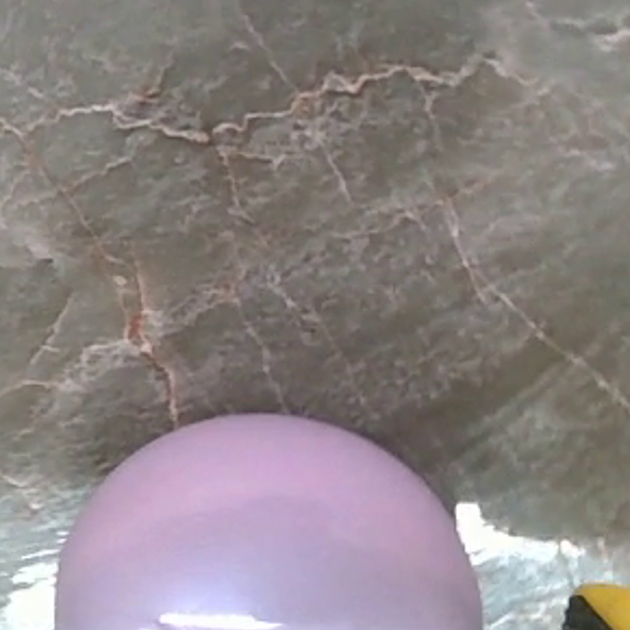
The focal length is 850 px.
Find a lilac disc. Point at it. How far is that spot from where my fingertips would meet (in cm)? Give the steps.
Where the fingertips would meet: pixel (268, 623), depth ≈ 9.3 cm
Lilac disc: pixel (268, 615), depth ≈ 8.8 cm
Ahead = object depth − fingertip depth = 8.8 − 9.3 = -0.5 cm
Right of the fingertips ≈ 0.0 cm
Down from the fingertips ≈ -0.3 cm
Distance = √(ahead² + right² + down²) = √((-0.5)² + 0.0² + (-0.3)²) = 0.6 cm
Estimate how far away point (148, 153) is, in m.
0.096
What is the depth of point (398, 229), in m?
0.096
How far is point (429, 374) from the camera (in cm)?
10.1
